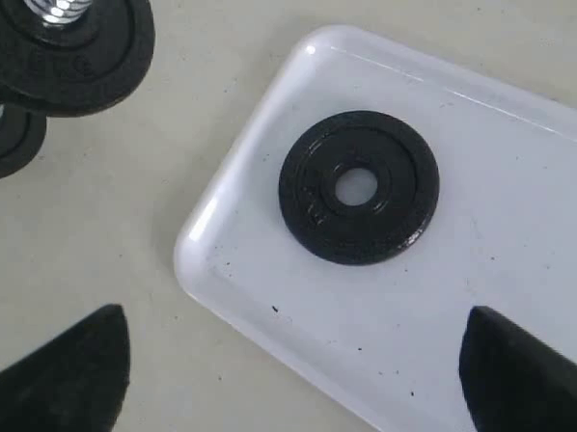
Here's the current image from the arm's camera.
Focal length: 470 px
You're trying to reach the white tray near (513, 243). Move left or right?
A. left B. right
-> B
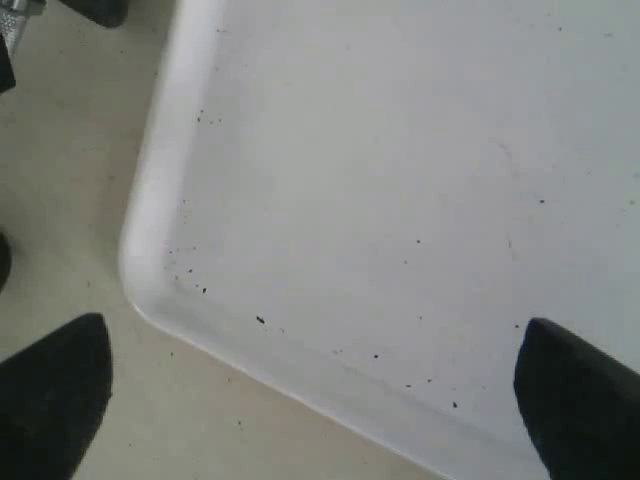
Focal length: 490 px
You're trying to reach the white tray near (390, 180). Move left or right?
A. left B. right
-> B
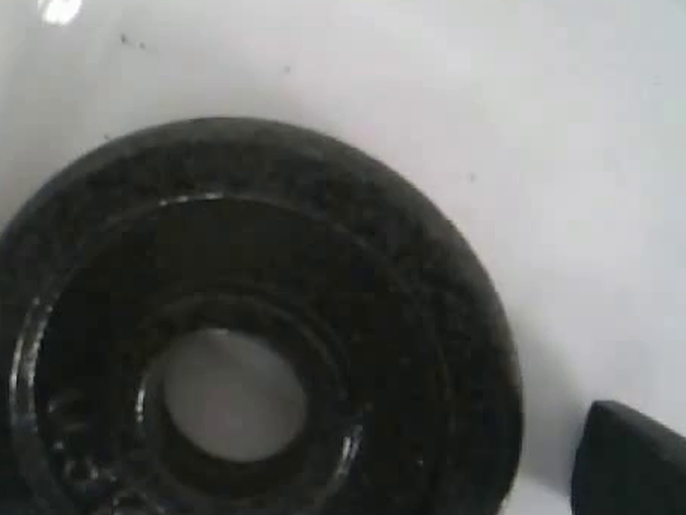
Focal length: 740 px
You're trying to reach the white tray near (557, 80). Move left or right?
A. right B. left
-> A
